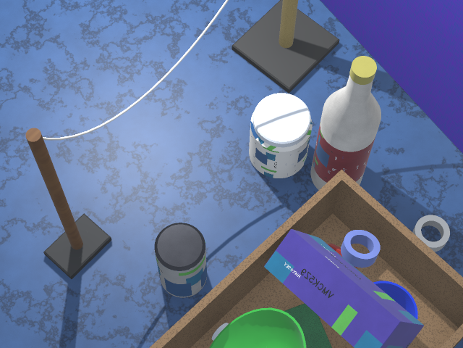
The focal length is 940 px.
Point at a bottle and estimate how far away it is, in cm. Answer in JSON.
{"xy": [347, 127], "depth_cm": 118.8}
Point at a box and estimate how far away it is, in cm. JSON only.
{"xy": [341, 293], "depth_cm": 112.9}
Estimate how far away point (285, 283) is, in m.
1.169
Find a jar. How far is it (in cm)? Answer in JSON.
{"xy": [280, 135], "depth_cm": 128.2}
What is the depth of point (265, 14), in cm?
148.4
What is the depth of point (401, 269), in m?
1.298
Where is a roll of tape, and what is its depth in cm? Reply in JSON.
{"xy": [436, 224], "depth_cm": 134.0}
